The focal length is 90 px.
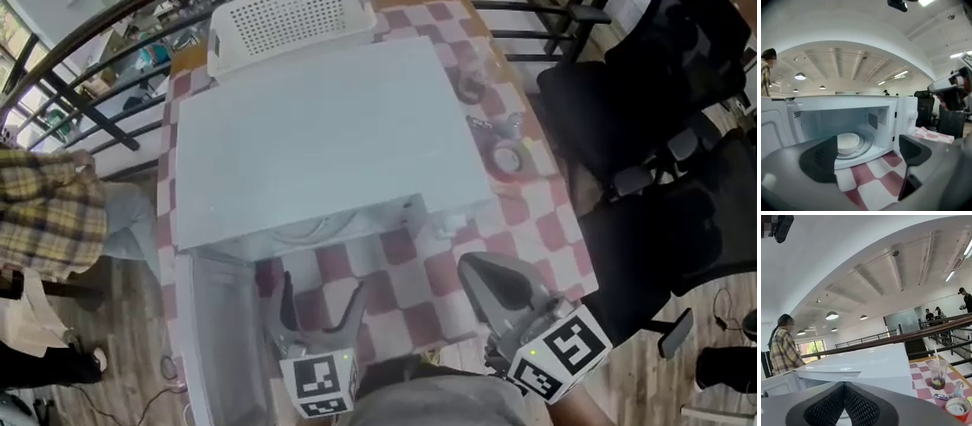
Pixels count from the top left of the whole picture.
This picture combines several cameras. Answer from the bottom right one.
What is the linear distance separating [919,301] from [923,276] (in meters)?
1.445

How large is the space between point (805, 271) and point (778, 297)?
2.045 metres

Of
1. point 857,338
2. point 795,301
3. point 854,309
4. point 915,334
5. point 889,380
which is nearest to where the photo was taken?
point 889,380

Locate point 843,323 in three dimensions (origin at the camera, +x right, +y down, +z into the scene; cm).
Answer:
(-159.1, 21.3, 615.4)

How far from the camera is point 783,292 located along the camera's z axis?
2249 mm

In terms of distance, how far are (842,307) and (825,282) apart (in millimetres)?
4314

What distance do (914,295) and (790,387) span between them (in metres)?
6.502

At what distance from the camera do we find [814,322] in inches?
204.97

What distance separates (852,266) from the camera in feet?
4.674

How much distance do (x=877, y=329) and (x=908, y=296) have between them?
279.9cm

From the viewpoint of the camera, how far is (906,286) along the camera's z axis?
5.799m

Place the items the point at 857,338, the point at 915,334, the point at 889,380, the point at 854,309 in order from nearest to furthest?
the point at 889,380 → the point at 915,334 → the point at 857,338 → the point at 854,309

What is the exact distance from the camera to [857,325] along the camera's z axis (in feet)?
18.971

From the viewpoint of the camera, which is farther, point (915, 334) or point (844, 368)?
point (915, 334)

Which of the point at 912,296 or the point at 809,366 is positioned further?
the point at 912,296

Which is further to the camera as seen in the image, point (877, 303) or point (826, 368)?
point (877, 303)

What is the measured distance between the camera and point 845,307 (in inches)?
233.42

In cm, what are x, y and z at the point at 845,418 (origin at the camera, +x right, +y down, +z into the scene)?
(-5.4, 35.2, 21.9)

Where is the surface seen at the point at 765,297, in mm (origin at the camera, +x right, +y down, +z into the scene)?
(-3643, -1019, 2197)

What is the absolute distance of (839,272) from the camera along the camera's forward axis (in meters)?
1.436

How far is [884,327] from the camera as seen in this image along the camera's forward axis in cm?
549.3

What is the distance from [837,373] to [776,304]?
4.143 m

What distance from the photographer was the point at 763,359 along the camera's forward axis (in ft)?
2.932
